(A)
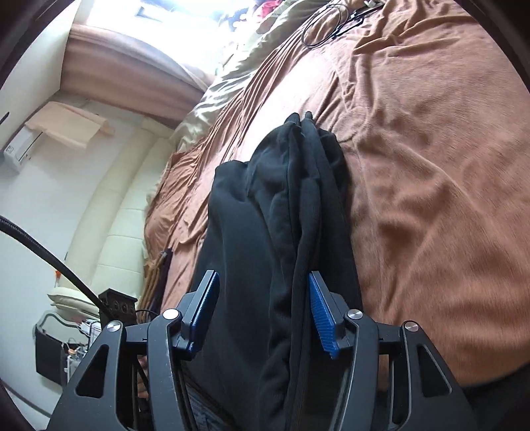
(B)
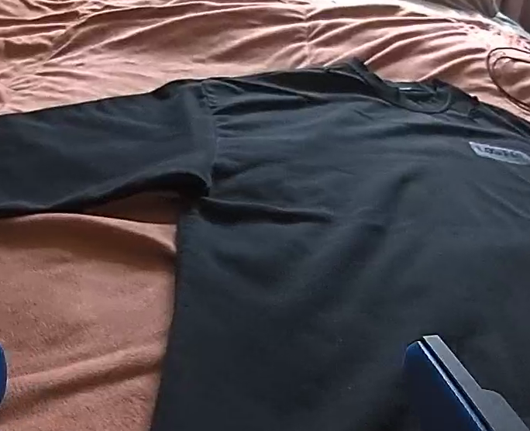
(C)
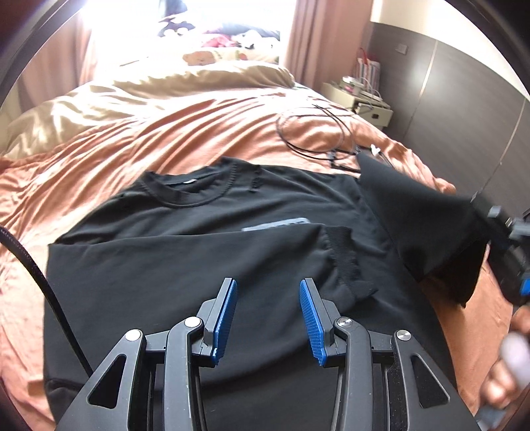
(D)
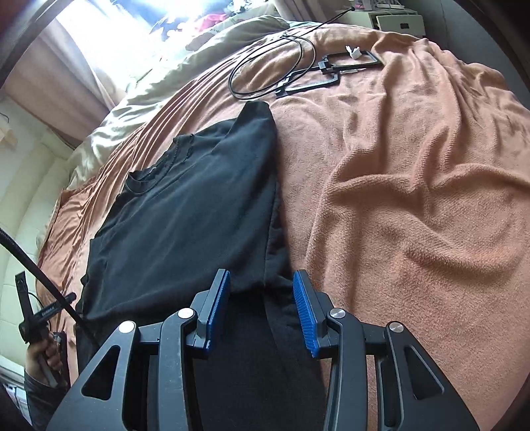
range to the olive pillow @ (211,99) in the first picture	1045 millimeters.
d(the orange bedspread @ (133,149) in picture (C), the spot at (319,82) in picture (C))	1354 millimeters.
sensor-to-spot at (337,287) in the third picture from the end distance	346 millimeters.
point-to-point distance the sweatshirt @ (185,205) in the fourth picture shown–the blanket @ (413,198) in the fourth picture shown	245 millimeters.
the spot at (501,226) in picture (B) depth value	439 millimeters.
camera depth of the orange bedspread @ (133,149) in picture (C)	359 millimeters.
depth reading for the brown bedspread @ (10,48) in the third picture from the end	592 millimeters.
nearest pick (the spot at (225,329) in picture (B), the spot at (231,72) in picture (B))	The spot at (225,329) in picture (B).
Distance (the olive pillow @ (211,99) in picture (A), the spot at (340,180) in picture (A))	1158 millimeters.
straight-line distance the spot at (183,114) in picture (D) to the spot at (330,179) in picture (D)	402 millimeters.
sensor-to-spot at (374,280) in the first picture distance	141 millimeters.
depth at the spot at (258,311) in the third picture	206 millimeters.
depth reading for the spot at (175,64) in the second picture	641 millimeters.
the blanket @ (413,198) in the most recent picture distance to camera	145 millimeters.
